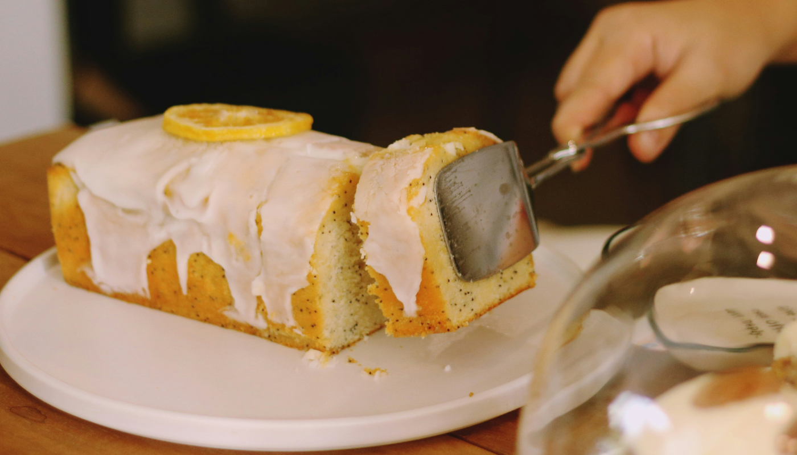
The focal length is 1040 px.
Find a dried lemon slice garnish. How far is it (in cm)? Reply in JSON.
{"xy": [232, 123], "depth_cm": 43.6}
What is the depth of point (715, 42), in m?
0.504
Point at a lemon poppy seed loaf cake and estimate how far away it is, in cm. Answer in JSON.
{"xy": [267, 228], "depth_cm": 39.1}
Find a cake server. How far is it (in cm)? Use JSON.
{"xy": [506, 196], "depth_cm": 38.7}
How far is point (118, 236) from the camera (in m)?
0.441
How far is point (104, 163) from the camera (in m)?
0.437
